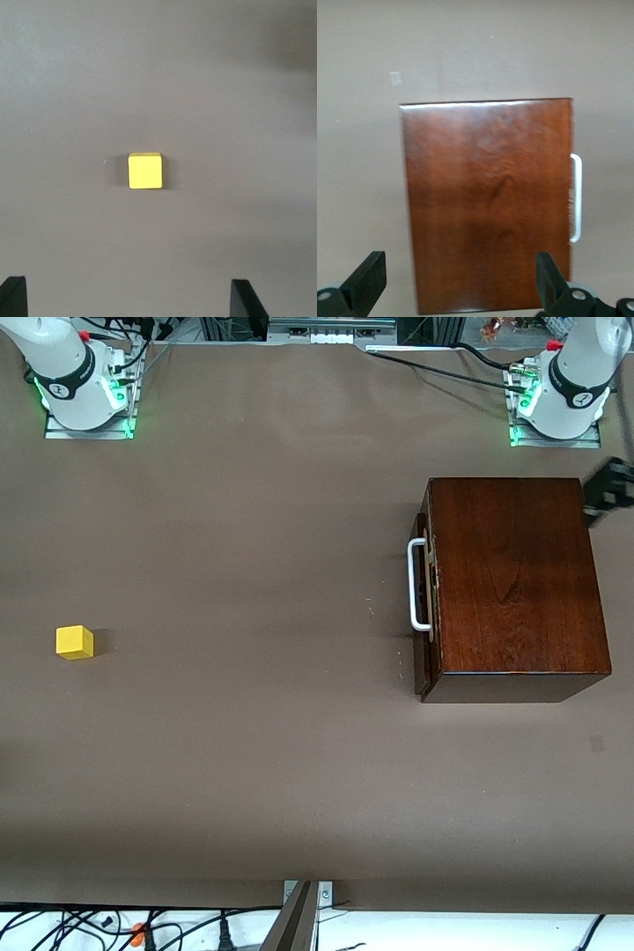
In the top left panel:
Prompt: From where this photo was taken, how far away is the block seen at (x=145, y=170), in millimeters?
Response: Its depth is about 529 mm.

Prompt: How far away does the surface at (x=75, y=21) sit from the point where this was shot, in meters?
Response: It's roughly 0.544 m from the lens.

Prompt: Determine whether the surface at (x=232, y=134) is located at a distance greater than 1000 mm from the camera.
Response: No.

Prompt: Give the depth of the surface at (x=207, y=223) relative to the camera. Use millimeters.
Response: Close to 590 mm.

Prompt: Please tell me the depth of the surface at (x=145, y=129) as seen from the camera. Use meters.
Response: 0.568 m or so.

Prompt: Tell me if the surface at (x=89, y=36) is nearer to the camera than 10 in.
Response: No.

